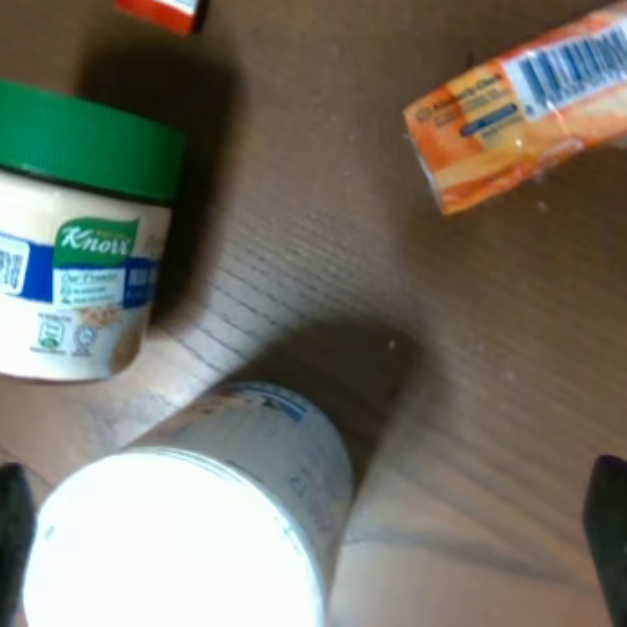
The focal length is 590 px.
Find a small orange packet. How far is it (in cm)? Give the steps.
Position in the image: (617, 73)
Edge pixels: (547, 35), (595, 144)
Size in the image = √((595 - 547)² + (144 - 35)²) = 119 px
Real size ≈ 2.9 cm
Distance = focal length × real size / size in the image = 590 × 2.9 / 119 = 14.4 cm
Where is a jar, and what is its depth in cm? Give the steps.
Position in the image: (62, 190)
Edge pixels: (22, 375), (81, 102)
Size in the image = √((81 - 22)² + (375 - 102)²) = 279 px
Real size ≈ 8.0 cm
Distance = focal length × real size / size in the image = 590 × 8.0 / 279 = 16.9 cm
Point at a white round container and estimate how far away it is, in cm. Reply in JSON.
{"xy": [190, 526], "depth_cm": 14.1}
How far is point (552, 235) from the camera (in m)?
0.194
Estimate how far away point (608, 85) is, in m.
0.140
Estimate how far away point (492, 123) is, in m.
0.146
